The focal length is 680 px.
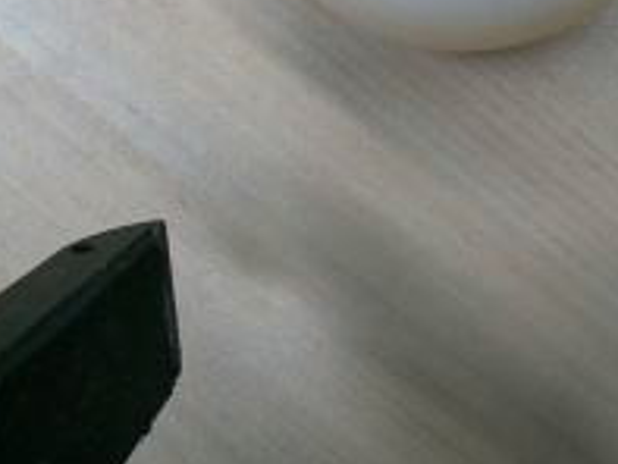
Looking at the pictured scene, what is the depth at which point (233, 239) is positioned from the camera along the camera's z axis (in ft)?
0.424

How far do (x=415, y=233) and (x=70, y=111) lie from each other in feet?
0.213

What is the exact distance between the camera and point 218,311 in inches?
5.23

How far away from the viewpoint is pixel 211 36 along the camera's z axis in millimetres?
123

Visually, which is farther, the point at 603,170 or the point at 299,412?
the point at 299,412

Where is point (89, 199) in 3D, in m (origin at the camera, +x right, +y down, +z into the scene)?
(-0.039, -0.006, 0.133)

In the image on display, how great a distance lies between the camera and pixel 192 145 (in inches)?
5.01

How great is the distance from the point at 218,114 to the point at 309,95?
0.017 metres

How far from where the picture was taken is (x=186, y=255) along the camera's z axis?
132 mm

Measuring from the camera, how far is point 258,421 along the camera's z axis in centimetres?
13.6

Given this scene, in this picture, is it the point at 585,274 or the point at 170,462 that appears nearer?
the point at 585,274

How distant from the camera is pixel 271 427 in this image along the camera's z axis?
0.445 feet

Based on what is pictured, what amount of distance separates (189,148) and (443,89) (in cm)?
4.6

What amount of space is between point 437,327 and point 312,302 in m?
0.024

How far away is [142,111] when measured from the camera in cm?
12.8

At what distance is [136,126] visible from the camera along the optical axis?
12.9 cm

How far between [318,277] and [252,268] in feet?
0.040

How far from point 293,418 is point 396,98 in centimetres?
6.4

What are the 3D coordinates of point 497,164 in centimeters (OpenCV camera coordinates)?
(3.3, -1.2, 11.7)

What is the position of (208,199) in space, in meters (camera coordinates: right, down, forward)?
(-0.017, -0.006, 0.129)

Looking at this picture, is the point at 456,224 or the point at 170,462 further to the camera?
the point at 170,462
